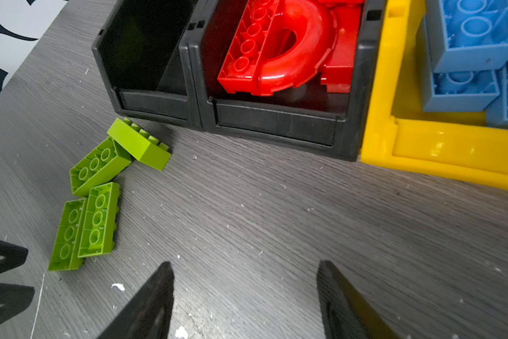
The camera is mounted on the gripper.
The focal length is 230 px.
From the yellow bin at x=463, y=148, is the red arch at x=302, y=43 down or up in the frame? up
The yellow bin at x=463, y=148 fixed: must the gripper move left to align with it? Reply YES or NO. NO
Find the yellow bin at x=463, y=148 in the image. Is the red arch at x=302, y=43 to the right or left of it? left
